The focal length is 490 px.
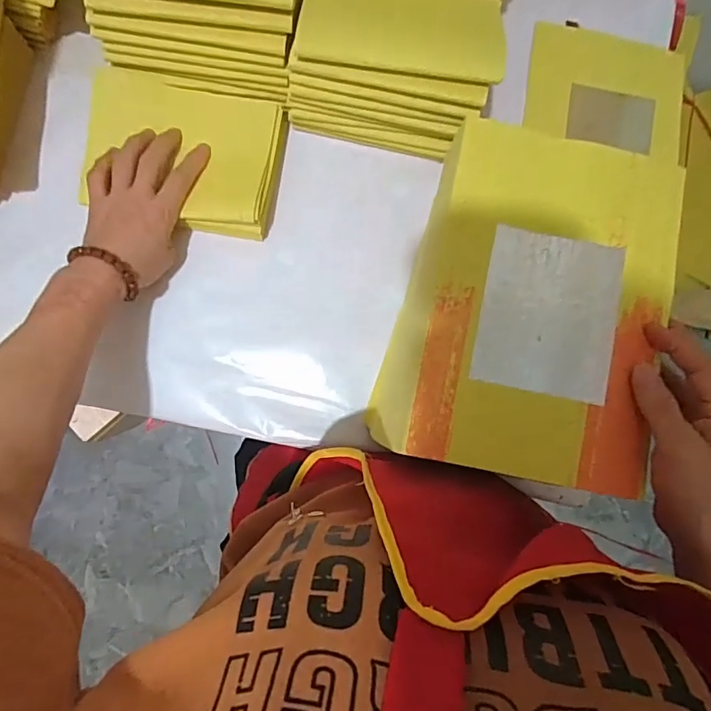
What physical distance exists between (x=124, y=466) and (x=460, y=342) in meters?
1.24

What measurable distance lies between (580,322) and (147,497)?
1268mm

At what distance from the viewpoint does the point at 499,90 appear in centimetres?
49.2

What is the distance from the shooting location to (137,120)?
1.428 feet

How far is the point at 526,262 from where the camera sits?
1.052 feet

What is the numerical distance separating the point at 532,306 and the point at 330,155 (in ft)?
0.90

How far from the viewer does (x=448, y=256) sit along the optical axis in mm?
317

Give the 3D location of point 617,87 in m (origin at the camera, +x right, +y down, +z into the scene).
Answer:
(0.272, -0.278, 0.504)

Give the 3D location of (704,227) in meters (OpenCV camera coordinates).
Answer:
(0.861, -0.316, 1.197)

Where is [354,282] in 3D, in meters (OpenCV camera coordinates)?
(-0.001, -0.072, 0.477)

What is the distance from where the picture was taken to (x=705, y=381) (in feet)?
0.97

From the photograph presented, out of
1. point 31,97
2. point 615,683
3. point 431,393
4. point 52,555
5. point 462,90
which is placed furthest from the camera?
point 52,555

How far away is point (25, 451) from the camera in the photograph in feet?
0.94

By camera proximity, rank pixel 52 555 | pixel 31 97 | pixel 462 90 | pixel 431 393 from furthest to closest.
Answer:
pixel 52 555 → pixel 31 97 → pixel 462 90 → pixel 431 393

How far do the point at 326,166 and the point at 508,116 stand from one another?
188 mm

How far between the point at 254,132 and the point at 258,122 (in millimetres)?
10

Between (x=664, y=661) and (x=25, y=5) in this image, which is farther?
(x=25, y=5)

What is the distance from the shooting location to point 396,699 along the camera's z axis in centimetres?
15.3

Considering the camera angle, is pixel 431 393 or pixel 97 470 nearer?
pixel 431 393

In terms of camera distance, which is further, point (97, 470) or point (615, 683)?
point (97, 470)

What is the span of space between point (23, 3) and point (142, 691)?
1.736 ft

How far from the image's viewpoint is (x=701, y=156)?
1.17 metres

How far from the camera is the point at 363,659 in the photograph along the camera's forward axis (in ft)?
0.54
